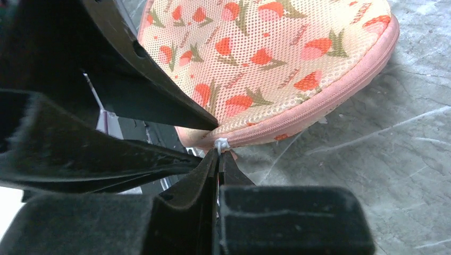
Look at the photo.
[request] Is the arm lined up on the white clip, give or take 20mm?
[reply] yes
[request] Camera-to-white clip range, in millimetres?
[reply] 144mm
